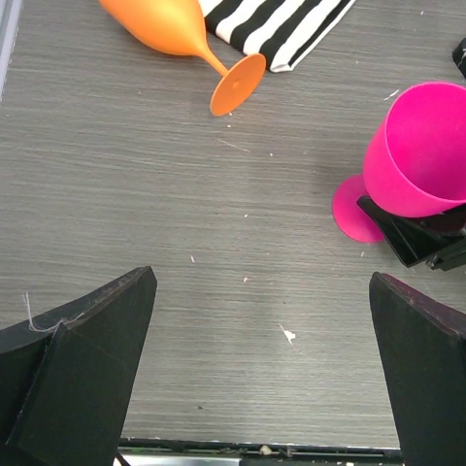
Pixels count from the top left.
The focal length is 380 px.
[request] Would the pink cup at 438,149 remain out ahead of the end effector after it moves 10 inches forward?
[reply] No
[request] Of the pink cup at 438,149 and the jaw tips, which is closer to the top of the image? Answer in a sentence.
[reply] The pink cup at 438,149 is nearer the top of the image than the jaw tips.
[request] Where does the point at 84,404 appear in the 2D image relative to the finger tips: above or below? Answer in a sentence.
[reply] In the 2D image, the point at 84,404 is below the finger tips.
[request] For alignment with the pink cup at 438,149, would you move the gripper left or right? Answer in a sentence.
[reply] Pretty sure it's right.
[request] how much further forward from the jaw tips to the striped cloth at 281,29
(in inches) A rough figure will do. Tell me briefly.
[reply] 14 inches from the fingertips.
